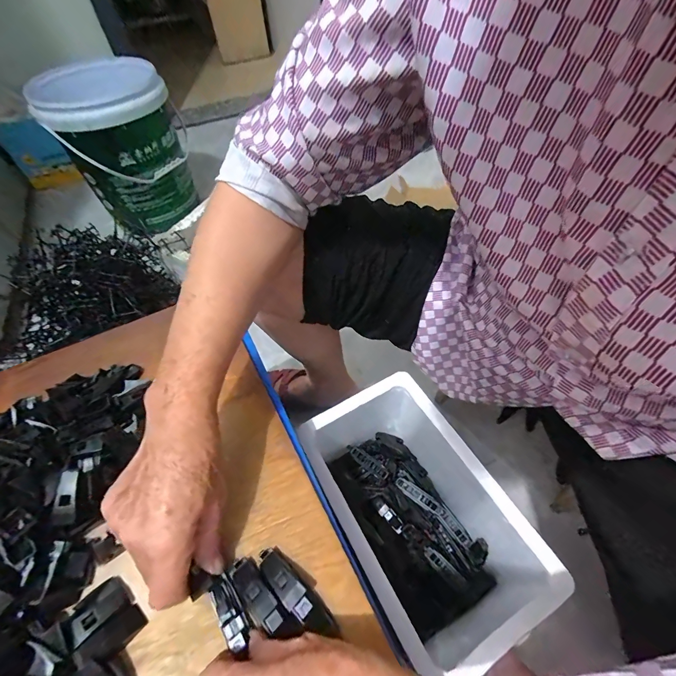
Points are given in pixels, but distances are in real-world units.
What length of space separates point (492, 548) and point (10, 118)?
57.08 inches

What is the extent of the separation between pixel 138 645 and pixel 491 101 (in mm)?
428

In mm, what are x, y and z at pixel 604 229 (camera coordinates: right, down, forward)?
(136, -55, 177)

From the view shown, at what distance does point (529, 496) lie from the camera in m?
0.594

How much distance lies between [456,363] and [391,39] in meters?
0.328

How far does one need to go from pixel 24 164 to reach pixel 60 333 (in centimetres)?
77.8

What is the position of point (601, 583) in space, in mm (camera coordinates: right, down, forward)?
(402, 374, 530)

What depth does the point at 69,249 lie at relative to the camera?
0.688 metres

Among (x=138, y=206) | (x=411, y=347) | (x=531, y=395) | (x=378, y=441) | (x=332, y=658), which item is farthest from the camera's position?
(x=138, y=206)

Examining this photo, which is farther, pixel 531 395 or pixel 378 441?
pixel 378 441

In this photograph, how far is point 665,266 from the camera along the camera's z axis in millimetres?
159

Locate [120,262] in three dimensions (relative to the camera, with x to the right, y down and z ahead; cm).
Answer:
(-47.6, -16.5, 76.1)

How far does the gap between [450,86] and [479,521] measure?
1.636 ft

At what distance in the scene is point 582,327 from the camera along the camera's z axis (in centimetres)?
19.5

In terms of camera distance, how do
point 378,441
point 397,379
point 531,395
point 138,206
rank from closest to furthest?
1. point 531,395
2. point 397,379
3. point 378,441
4. point 138,206

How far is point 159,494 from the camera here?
0.775 feet

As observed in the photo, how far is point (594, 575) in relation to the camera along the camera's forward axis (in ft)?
1.772

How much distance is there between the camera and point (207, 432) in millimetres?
257

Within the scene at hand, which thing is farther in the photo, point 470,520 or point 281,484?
point 470,520

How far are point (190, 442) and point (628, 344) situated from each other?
0.899 ft

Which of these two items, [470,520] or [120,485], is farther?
[470,520]

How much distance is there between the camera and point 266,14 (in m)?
1.663

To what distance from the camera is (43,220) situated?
3.061 feet
